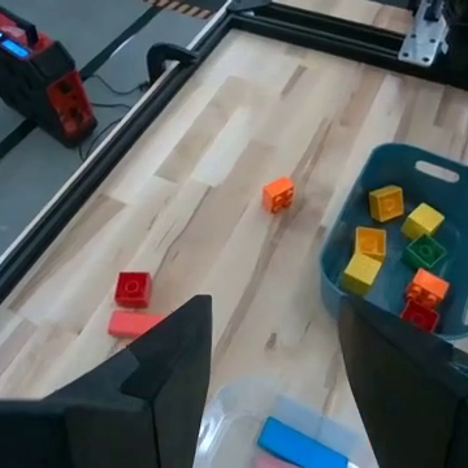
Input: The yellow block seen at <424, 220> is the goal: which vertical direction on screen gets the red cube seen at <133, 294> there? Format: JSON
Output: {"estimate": "up"}
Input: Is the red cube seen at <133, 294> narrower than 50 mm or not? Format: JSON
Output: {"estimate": true}
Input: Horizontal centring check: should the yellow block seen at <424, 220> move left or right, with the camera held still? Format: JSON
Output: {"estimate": "left"}
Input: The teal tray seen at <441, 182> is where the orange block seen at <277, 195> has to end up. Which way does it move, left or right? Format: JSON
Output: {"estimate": "right"}
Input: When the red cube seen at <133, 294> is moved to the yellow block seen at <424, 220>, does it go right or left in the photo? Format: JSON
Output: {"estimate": "right"}
